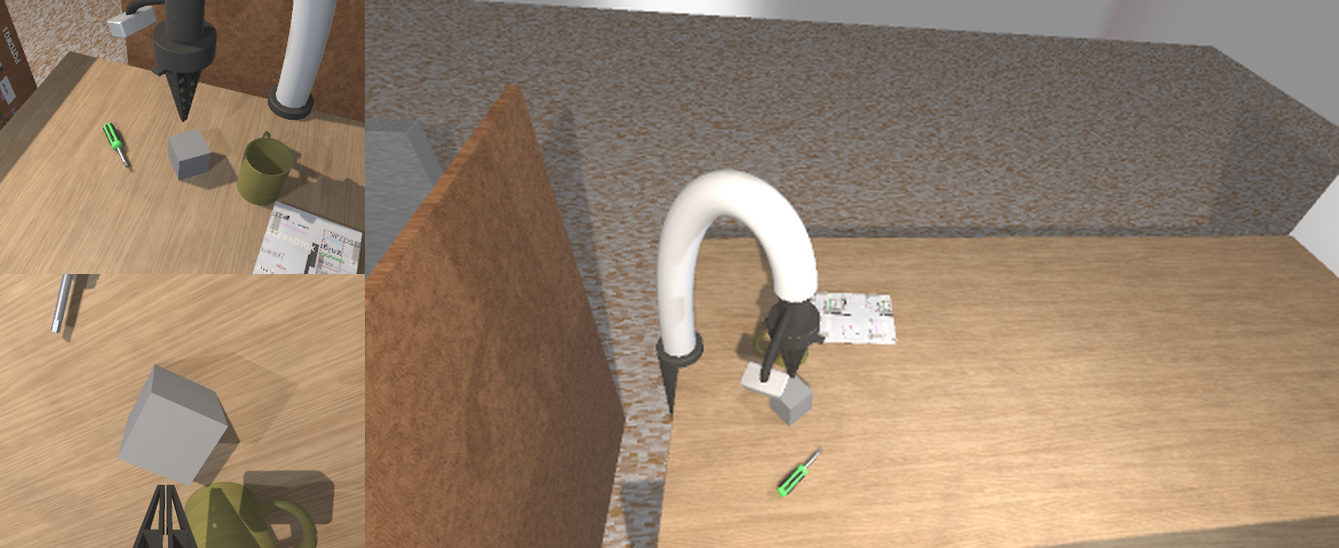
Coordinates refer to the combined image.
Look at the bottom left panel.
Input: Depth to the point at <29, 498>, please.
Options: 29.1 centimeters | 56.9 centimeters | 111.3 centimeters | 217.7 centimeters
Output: 29.1 centimeters
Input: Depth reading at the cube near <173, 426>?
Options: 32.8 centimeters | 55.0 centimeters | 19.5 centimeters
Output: 19.5 centimeters
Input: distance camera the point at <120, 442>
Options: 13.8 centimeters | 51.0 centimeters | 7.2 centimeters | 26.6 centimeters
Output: 26.6 centimeters
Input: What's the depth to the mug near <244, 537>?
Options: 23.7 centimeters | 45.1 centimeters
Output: 23.7 centimeters
